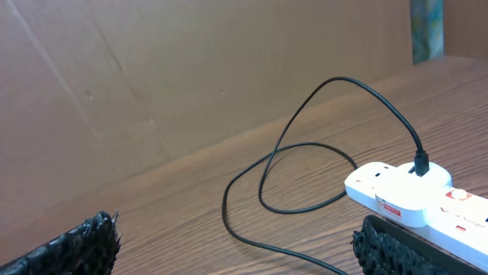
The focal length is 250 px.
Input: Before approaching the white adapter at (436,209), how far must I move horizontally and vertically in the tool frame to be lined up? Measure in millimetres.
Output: Right: 184 millimetres, down: 88 millimetres
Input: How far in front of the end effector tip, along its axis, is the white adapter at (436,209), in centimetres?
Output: 11.2 centimetres
